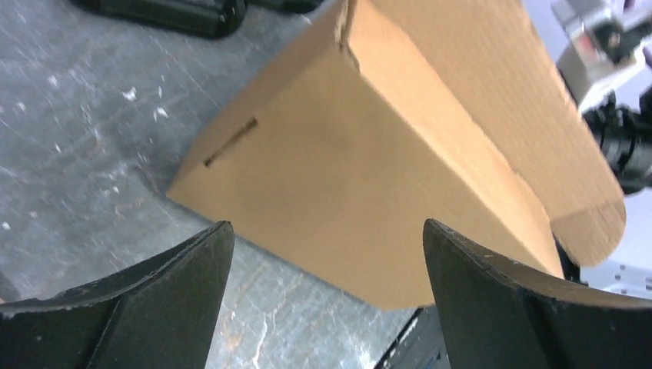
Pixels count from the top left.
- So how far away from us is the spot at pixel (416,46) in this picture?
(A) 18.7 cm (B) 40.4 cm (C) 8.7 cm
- A
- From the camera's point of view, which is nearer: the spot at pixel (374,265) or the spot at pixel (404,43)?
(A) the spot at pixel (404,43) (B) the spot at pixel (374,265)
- A
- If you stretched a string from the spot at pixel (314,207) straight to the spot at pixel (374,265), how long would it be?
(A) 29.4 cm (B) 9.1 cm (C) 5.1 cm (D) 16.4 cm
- B
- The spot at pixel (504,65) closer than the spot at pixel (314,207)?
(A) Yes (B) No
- A
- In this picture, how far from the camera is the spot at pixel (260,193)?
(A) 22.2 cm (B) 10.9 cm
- A
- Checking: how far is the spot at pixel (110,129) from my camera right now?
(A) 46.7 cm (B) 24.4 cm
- B
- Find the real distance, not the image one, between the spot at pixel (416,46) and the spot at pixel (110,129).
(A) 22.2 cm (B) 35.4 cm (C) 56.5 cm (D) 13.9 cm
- A
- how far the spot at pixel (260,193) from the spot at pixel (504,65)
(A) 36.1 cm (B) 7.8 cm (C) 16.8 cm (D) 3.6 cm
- C
